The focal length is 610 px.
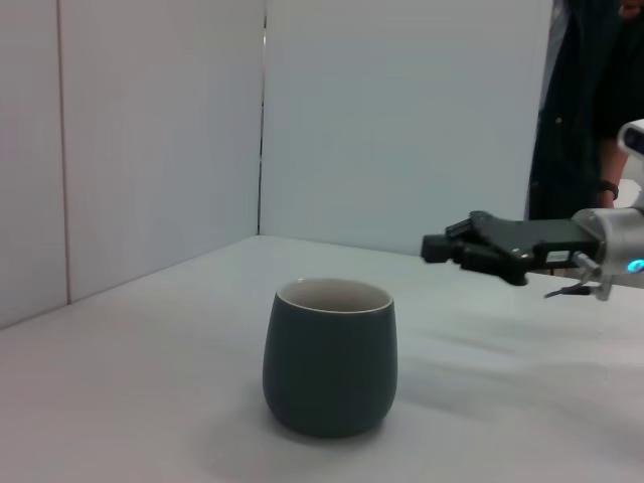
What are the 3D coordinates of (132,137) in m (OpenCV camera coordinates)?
(-0.199, -0.116, 0.669)

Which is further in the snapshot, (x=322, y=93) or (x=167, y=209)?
(x=322, y=93)

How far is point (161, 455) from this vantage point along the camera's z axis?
1.236ft

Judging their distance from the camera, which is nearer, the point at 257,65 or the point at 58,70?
the point at 58,70

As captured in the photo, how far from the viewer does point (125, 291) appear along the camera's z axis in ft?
2.238

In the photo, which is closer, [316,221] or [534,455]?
[534,455]

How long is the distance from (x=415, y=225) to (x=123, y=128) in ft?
1.457

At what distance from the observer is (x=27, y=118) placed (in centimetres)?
53.7

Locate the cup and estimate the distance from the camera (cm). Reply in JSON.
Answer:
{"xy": [330, 355], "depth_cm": 39.0}

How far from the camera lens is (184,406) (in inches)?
17.18

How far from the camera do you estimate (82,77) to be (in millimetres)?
587

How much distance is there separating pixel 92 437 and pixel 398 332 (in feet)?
1.007

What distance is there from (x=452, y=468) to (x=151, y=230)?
1.562ft

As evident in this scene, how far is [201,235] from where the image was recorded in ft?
2.754

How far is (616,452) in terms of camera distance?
0.406 m

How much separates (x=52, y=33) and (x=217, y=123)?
11.77 inches

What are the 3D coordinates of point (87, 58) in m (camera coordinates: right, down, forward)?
(-0.217, -0.177, 0.590)

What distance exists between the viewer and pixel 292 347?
0.397m
